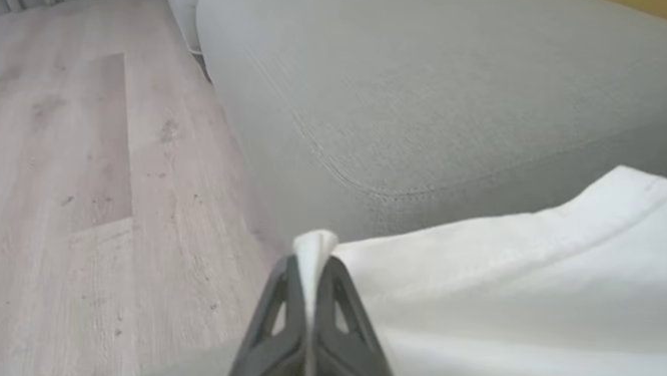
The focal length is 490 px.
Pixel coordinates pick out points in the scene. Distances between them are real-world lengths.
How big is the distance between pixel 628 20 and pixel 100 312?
0.893 meters

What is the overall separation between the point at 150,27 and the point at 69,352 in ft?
5.968

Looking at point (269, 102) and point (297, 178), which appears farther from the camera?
point (269, 102)

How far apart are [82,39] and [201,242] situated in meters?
1.733

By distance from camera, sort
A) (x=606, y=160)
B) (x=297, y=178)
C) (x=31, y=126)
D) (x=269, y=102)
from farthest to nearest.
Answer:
(x=31, y=126), (x=269, y=102), (x=297, y=178), (x=606, y=160)

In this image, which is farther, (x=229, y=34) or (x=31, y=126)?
(x=31, y=126)

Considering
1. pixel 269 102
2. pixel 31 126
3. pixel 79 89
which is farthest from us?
pixel 79 89

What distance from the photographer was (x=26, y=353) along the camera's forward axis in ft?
2.405

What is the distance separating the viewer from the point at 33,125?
4.834ft

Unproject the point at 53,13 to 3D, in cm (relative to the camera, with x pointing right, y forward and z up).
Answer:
(-156.5, 271.5, 97.7)

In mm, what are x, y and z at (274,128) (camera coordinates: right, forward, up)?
(-76, 631, 75)

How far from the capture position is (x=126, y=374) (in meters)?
0.686

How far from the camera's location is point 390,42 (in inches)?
25.59

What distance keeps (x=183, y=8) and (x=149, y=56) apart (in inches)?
16.92

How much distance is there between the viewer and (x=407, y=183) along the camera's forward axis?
1.463 feet

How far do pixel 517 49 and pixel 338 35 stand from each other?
0.241 metres

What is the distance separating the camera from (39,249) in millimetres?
956

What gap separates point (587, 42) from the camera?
0.593m

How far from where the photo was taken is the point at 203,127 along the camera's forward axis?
1.329 m

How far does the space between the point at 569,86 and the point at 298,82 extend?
0.309m

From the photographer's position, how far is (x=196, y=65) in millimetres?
1729

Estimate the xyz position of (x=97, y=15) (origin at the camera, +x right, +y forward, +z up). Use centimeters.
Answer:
(-121.4, 251.9, 88.7)

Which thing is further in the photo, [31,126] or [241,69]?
[31,126]
